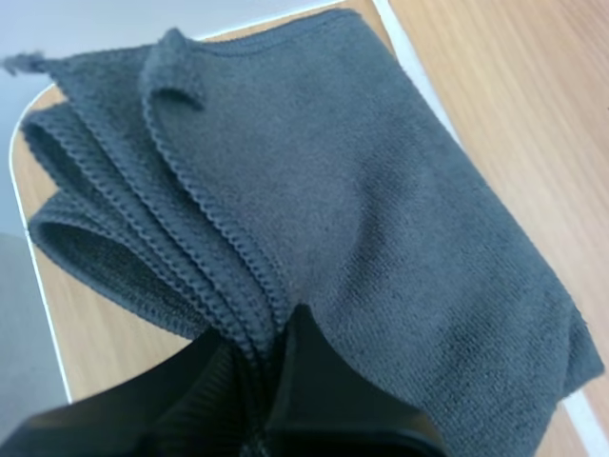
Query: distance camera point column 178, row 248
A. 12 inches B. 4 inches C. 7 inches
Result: B
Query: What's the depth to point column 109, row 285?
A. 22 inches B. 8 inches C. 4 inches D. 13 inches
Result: C
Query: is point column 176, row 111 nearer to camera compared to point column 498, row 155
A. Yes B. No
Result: A
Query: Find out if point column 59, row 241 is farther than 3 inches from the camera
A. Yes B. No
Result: A
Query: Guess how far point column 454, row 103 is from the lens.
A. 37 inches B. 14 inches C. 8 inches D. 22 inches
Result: C
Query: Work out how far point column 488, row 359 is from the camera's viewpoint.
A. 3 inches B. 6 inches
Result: B
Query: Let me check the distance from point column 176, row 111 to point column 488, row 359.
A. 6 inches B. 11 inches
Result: A
